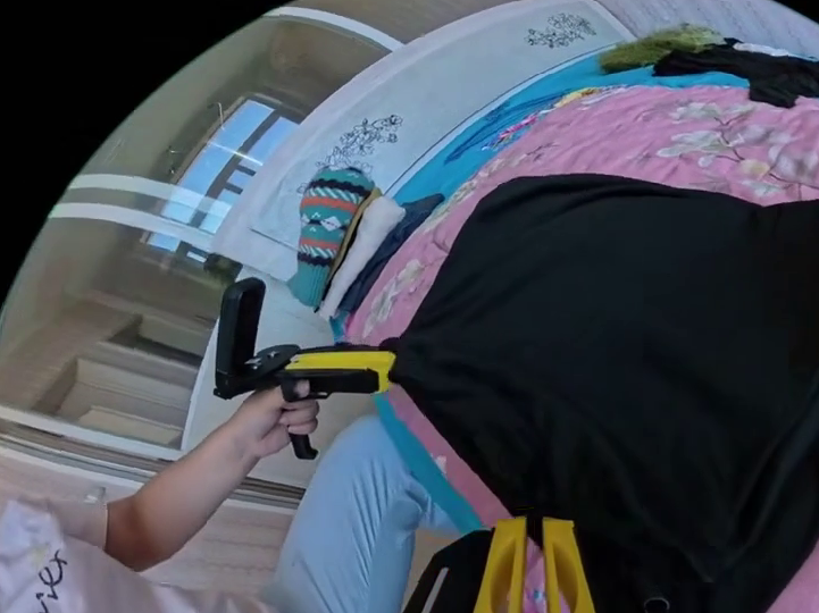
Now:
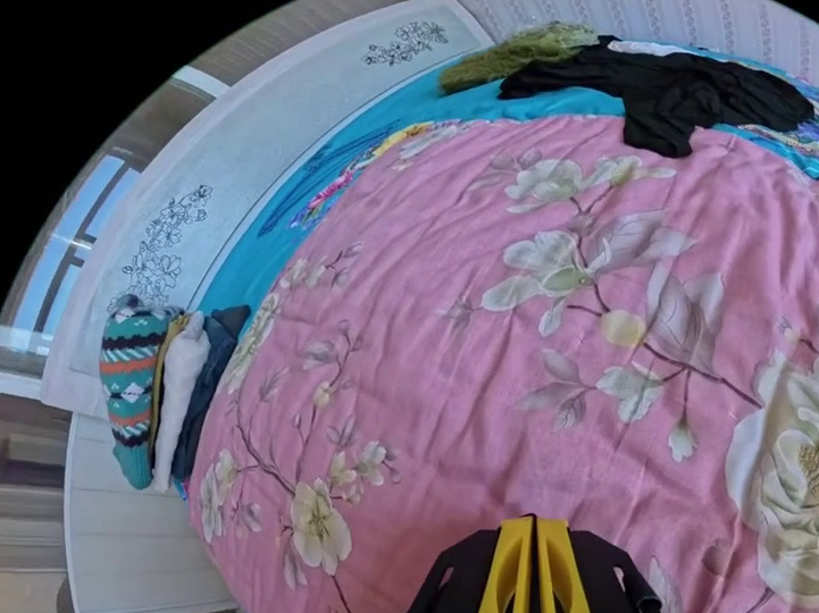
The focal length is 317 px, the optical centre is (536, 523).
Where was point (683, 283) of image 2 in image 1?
[789, 153]
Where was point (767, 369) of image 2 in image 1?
out of view
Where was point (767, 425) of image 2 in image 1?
out of view
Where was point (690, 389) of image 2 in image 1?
[800, 190]
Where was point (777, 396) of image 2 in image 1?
out of view
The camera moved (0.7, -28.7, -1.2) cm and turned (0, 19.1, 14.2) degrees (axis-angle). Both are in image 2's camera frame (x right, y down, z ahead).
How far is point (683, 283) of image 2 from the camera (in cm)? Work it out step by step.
Same point in image 1: (789, 153)
Lens distortion: too large to triangulate
Estimated depth ≈ 20.5 cm
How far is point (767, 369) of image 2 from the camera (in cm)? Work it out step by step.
Same point in image 1: out of view, so can't triangulate
Estimated depth ≈ 19.0 cm
